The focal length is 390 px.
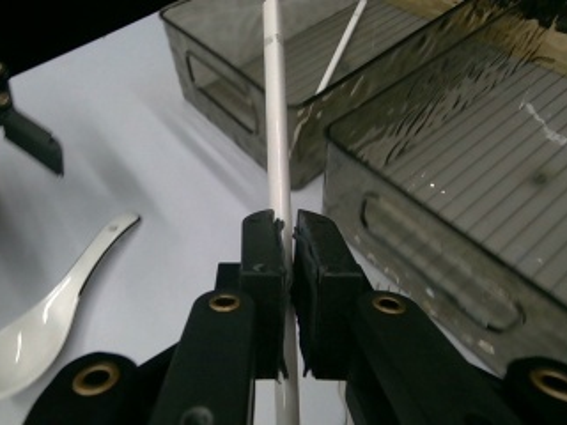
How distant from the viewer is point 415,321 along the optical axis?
67 millimetres

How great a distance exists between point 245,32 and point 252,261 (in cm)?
31.8

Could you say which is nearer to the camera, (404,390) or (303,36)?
(404,390)

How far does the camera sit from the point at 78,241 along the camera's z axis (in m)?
0.256

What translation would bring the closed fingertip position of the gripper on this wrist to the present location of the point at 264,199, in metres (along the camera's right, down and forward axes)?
(-0.011, -0.018, 0.158)

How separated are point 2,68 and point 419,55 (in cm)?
26.2

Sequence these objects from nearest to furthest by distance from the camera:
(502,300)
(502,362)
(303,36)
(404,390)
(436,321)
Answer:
1. (404,390)
2. (502,300)
3. (502,362)
4. (436,321)
5. (303,36)

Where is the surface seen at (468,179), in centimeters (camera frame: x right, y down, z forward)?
(12.4, -2.2, 27.2)

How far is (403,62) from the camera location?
0.257 m

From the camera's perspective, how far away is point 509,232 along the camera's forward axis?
0.247 metres

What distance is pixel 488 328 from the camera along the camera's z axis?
184 mm

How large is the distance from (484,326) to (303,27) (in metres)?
0.319

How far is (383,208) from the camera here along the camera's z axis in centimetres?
19.2

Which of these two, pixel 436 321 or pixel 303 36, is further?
pixel 303 36

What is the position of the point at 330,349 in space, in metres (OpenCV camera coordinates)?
(0.009, 0.027, 0.077)

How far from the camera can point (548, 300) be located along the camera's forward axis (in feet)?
0.478

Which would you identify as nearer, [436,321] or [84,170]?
[436,321]

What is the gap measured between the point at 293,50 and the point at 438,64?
0.558 feet

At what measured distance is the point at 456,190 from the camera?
0.877 ft

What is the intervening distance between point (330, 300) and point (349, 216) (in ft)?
0.500

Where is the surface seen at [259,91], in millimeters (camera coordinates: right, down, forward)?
(-14, -70, 222)

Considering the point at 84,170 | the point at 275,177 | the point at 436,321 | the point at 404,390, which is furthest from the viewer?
the point at 84,170

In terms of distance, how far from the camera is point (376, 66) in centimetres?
23.7

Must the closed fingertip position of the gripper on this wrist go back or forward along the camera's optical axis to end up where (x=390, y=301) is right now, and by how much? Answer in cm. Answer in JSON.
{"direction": "back", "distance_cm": 4.0}

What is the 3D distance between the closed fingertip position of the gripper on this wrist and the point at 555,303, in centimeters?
10.5

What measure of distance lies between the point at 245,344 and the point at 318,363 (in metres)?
0.025

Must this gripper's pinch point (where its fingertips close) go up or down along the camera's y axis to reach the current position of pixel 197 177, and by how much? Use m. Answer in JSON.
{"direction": "up", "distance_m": 0.035}
